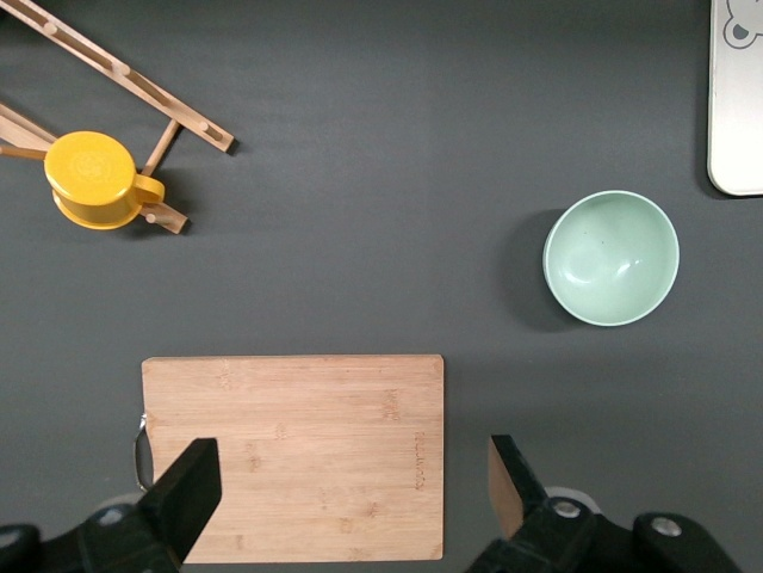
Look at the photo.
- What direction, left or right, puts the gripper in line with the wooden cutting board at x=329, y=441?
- left
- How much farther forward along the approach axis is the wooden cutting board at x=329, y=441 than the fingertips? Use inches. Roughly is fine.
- 13 inches
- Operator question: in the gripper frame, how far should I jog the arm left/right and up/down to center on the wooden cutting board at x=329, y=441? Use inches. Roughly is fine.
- left 2 inches, down 5 inches
